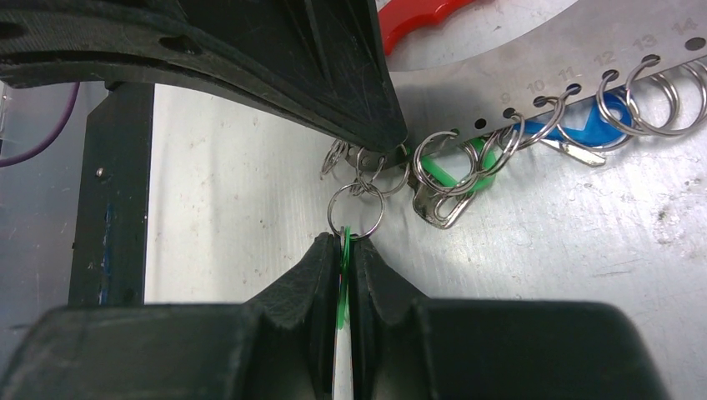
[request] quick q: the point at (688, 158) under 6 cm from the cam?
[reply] Nope.
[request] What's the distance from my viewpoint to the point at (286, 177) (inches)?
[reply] Approximately 7.8 in.
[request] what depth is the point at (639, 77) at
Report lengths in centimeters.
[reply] Approximately 11.3 cm.
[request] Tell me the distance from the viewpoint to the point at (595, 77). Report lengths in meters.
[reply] Approximately 0.120 m.
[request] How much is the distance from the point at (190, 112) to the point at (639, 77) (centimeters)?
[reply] Approximately 26.6 cm.
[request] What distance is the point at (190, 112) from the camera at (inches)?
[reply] Approximately 10.7 in.
